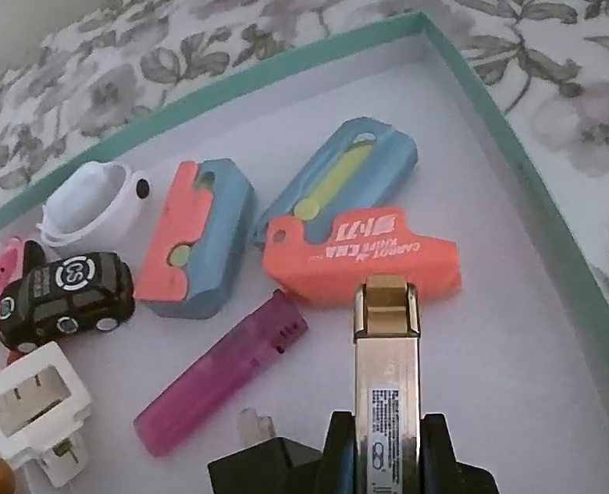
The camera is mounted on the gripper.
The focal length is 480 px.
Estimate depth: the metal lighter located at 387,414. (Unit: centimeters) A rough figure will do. 10 cm.
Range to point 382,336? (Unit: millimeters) 114 mm.
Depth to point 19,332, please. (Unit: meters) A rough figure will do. 0.19 m.
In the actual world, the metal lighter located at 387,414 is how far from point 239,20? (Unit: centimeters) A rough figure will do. 29 cm.
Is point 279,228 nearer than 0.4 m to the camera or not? Yes.
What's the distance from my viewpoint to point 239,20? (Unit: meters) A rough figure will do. 0.31 m.
